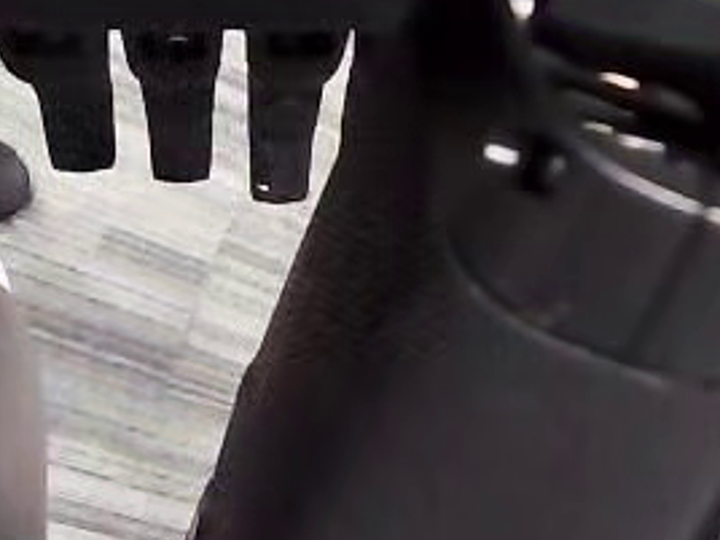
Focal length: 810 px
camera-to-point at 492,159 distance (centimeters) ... 5
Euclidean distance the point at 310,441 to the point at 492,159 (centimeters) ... 3
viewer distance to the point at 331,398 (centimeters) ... 6
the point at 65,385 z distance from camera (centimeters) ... 64
